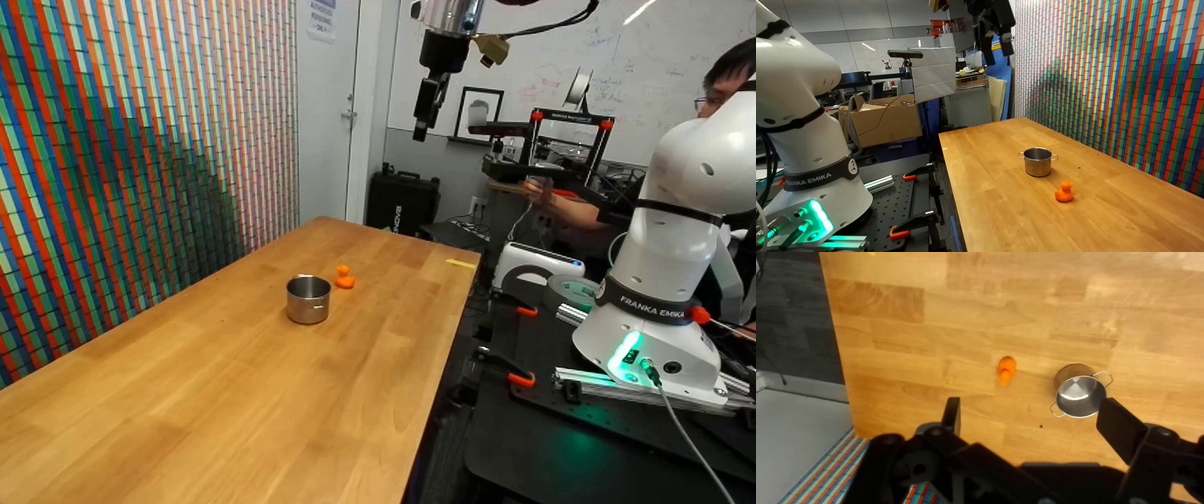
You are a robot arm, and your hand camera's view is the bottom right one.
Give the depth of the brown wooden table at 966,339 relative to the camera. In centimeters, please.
56.2 cm
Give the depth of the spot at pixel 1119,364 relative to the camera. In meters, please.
0.524 m
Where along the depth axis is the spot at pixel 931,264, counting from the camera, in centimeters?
50.7 cm
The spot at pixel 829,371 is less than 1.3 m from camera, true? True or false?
false
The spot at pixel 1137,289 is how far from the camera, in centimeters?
46.0 cm
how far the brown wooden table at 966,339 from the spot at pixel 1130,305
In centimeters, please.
32.5 cm
